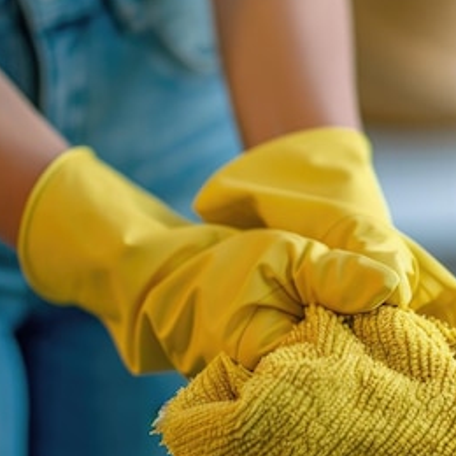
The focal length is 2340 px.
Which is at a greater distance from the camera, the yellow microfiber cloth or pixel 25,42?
pixel 25,42

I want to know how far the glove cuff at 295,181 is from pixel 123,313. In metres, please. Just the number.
0.13

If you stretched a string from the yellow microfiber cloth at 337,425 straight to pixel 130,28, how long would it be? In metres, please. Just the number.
0.45

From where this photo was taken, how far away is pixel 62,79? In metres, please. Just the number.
1.51

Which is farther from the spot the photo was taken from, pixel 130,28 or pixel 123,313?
pixel 130,28

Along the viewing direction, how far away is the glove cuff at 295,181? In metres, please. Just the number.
1.36

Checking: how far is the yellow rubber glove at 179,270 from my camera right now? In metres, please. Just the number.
1.31

